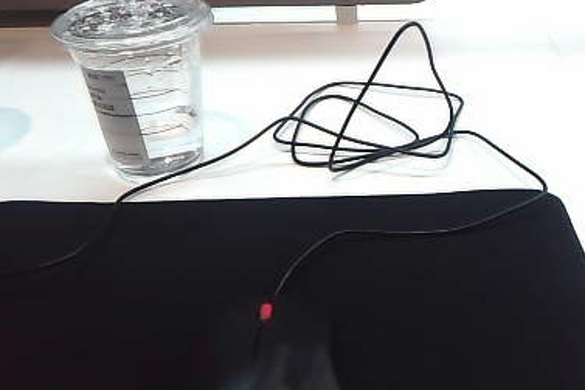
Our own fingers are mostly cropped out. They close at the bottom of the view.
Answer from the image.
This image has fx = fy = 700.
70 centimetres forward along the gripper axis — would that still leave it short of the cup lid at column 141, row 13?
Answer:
No
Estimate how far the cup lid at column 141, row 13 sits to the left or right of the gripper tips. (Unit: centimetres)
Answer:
Left 14.3 centimetres
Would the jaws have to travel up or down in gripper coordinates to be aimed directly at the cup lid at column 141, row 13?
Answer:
Down
